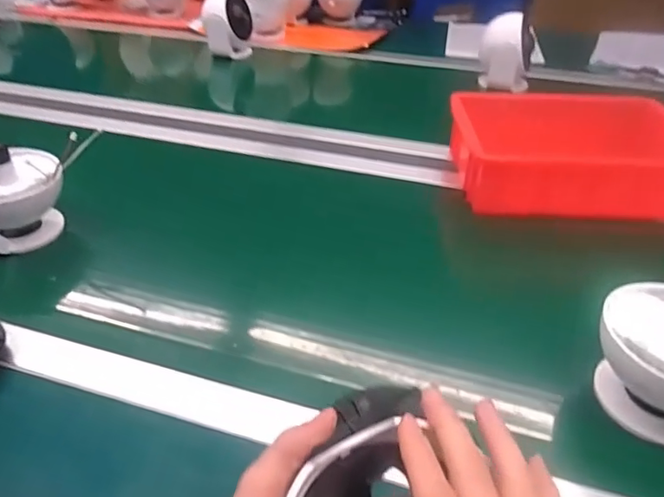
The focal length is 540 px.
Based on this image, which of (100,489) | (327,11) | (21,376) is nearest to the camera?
(100,489)

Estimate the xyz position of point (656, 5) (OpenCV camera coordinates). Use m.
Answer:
(1.218, -0.913, 2.037)

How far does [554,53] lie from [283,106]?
653mm

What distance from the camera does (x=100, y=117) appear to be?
1.079 metres

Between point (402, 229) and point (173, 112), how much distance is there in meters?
0.681

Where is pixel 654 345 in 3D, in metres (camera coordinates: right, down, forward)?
(0.242, 0.072, 0.413)

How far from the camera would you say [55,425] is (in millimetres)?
417

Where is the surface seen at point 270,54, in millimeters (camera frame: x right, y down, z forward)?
(-146, -456, 1253)

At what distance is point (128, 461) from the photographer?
1.315ft

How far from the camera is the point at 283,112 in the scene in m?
1.383

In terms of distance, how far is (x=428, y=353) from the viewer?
80.2cm

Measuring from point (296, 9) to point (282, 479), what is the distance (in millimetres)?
1305

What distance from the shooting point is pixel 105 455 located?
1.319 ft

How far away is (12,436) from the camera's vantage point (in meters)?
0.408

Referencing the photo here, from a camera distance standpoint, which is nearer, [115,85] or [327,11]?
[327,11]

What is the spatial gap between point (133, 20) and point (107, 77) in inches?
9.06

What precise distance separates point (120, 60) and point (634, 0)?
1.874 metres

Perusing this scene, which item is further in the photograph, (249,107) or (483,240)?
(249,107)

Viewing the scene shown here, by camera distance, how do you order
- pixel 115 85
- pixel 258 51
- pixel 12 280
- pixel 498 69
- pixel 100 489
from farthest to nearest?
pixel 115 85
pixel 258 51
pixel 498 69
pixel 12 280
pixel 100 489

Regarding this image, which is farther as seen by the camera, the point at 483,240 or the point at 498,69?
the point at 498,69

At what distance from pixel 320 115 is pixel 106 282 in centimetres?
100.7

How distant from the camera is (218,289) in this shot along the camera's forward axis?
2.450 feet

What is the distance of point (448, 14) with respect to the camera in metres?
2.420
